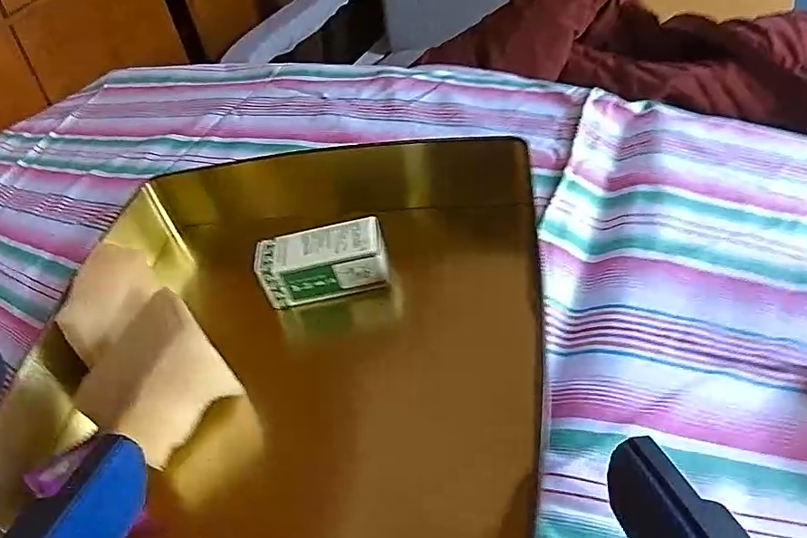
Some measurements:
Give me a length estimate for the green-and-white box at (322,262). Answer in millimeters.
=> It comes to about 77 millimeters.
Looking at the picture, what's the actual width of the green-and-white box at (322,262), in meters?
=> About 0.044 meters, judging by the image.
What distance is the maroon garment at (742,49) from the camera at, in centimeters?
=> Around 42.9 centimeters.
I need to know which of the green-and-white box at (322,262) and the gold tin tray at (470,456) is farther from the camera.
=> The more distant is the green-and-white box.
